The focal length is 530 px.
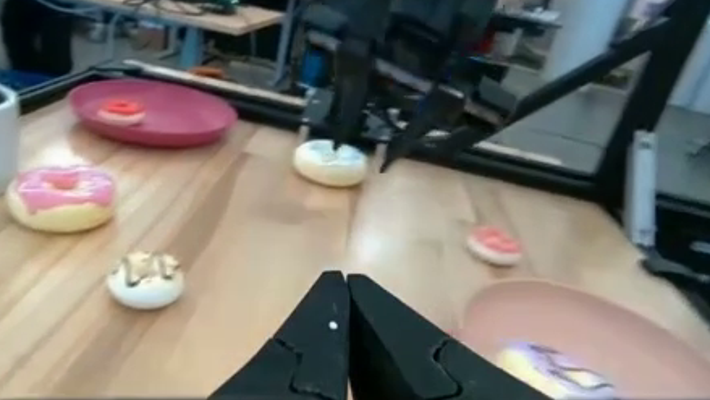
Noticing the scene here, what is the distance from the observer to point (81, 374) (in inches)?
10.64

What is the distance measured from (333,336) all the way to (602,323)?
42.2 cm

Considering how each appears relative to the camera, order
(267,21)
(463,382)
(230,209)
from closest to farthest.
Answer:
(463,382)
(230,209)
(267,21)

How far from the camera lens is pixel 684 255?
2.337ft

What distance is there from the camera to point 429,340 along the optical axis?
76 mm

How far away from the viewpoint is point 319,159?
58.6 centimetres

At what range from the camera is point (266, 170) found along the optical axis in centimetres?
58.4

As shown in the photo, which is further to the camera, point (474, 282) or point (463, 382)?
point (474, 282)

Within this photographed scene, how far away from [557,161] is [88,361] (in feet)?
2.378

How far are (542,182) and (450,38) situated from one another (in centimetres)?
40.0

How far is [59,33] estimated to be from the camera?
9.301ft

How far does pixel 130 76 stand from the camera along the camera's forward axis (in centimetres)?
74.3

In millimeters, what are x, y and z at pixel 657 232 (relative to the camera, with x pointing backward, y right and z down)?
(-710, 385, 42)

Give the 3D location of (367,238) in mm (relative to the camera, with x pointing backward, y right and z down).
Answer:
(-495, 11, 37)

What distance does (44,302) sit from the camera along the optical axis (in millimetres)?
312

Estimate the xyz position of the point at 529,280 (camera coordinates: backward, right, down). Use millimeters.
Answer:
(-444, 141, 66)

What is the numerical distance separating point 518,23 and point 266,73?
158.3cm

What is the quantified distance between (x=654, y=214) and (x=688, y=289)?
170 millimetres

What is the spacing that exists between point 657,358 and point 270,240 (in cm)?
31.5

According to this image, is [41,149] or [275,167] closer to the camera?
[41,149]

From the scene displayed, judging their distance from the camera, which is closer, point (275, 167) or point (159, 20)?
point (275, 167)

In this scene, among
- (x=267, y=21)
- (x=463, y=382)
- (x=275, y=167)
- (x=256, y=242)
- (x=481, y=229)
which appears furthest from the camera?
(x=267, y=21)

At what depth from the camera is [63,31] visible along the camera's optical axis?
2854 millimetres
